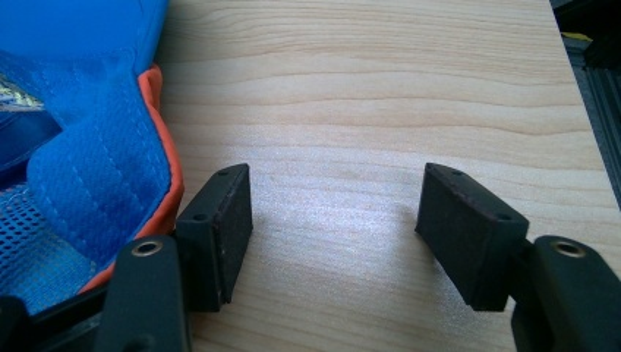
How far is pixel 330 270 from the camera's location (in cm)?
10.2

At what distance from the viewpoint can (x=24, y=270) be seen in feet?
0.282

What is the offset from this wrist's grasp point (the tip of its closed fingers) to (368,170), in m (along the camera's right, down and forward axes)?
(0.013, -0.008, 0.007)

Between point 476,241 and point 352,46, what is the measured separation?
0.376ft

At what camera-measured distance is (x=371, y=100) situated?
0.447 ft

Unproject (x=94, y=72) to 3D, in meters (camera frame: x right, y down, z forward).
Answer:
(-0.077, -0.037, 0.112)

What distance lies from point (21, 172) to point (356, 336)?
132 mm

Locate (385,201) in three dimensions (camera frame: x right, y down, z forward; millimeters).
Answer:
(27, 9, 114)

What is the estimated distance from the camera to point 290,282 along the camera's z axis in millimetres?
101

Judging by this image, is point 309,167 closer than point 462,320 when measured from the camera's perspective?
No

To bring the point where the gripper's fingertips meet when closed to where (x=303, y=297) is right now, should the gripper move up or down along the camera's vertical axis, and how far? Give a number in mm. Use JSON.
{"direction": "down", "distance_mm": 31}

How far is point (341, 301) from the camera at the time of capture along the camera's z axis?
9.8cm

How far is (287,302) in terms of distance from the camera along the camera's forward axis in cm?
9.8

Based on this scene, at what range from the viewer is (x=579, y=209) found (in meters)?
0.112

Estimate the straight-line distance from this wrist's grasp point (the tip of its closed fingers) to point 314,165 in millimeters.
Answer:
15

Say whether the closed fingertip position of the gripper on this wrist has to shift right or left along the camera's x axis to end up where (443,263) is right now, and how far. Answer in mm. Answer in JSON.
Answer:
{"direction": "right", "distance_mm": 25}

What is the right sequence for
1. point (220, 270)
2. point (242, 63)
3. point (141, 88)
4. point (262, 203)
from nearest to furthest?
point (220, 270) → point (141, 88) → point (262, 203) → point (242, 63)

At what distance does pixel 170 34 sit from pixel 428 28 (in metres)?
0.128

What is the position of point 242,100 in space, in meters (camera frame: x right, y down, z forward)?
(-0.029, -0.032, 0.136)

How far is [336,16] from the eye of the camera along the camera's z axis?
16.3 centimetres

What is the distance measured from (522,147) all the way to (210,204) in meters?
0.120

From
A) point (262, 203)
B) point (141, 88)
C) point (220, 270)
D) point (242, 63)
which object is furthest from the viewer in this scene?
point (242, 63)

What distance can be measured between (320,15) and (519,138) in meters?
0.110

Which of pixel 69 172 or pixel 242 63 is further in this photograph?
pixel 242 63

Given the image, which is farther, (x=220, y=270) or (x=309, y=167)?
(x=309, y=167)

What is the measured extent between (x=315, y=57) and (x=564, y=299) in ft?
0.424

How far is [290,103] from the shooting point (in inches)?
5.33
